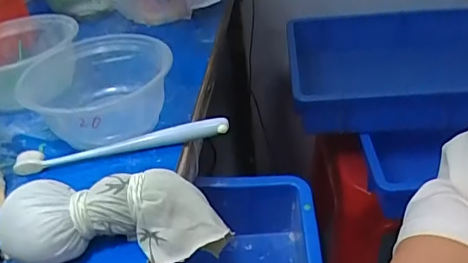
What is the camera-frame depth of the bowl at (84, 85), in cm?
47.1
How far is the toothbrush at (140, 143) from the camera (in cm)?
42.5
